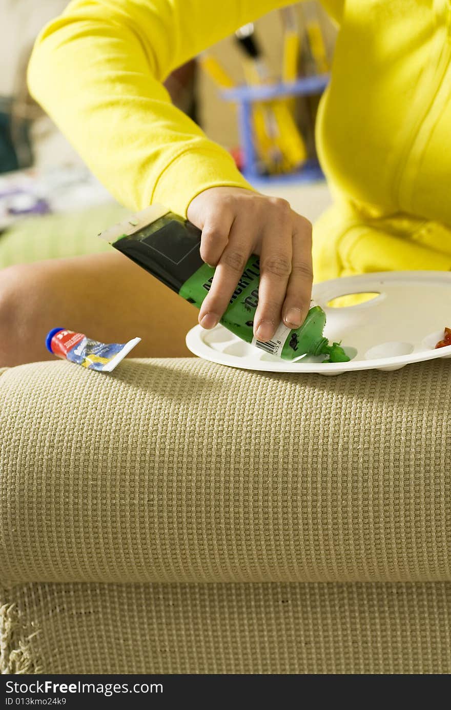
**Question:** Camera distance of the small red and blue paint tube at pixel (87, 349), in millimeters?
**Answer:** Depth: 826 millimeters.

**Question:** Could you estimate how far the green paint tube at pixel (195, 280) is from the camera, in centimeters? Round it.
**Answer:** I'd estimate 77 centimeters.

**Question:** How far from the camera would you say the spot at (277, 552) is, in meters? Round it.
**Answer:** It's about 0.74 meters away.

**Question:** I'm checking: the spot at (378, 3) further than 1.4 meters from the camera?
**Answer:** nope

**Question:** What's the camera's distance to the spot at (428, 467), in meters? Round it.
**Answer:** 0.72 meters or so.

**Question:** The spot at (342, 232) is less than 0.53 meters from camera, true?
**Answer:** nope

